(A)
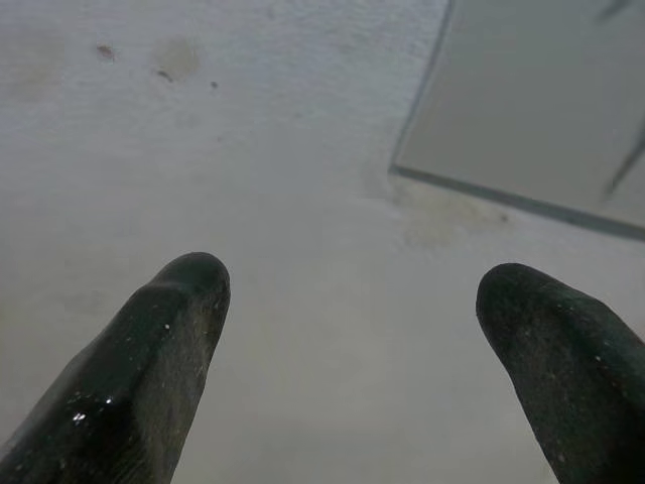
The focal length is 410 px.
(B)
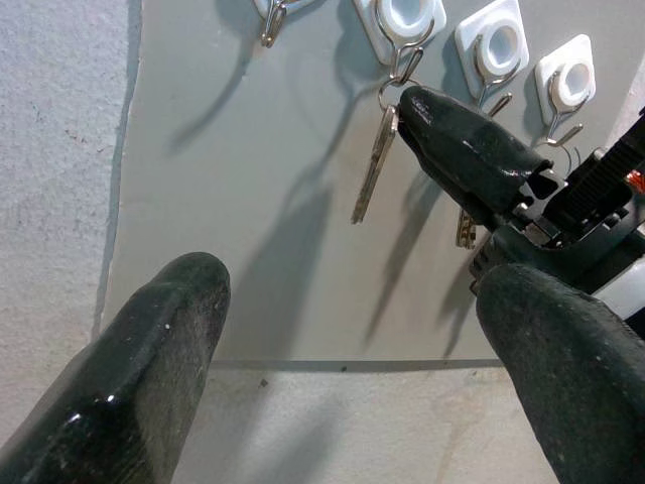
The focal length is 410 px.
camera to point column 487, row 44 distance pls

Somewhere near 21.4 centimetres.

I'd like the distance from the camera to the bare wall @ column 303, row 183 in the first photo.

Depth: 26.6 centimetres.

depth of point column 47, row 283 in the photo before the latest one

Close to 27.9 centimetres.

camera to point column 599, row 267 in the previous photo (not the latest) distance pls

The camera is 31.9 centimetres from point column 599, row 267 in the previous photo (not the latest).

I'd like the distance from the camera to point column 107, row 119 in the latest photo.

The camera is 16.3 centimetres from point column 107, row 119 in the latest photo.

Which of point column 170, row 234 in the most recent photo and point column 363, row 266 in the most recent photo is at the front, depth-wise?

Point column 170, row 234 in the most recent photo is nearer.

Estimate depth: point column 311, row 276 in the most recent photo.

Close to 22.1 centimetres.

